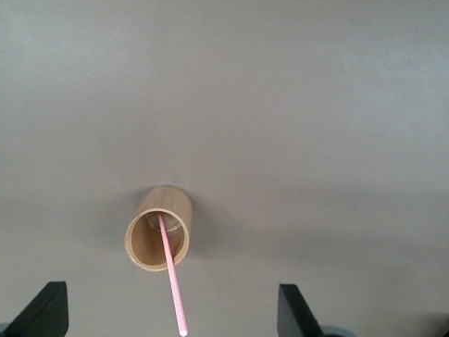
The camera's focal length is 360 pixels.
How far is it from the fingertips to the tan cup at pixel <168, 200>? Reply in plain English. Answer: Estimated at 12.3 inches.
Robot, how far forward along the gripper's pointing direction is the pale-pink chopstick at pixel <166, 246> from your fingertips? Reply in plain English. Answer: 10.8 inches along the approach axis.
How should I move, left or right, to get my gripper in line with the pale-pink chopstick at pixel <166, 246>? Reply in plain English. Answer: The pale-pink chopstick at pixel <166, 246>? left.
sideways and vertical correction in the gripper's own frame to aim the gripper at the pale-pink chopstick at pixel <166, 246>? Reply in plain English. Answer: The gripper should go 1.1 inches to the left and 3.1 inches down.
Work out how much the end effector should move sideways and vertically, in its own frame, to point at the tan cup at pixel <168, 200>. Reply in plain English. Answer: Aligning the claw with the tan cup at pixel <168, 200> in the gripper frame takes 1.1 inches to the left and 1.1 inches down.
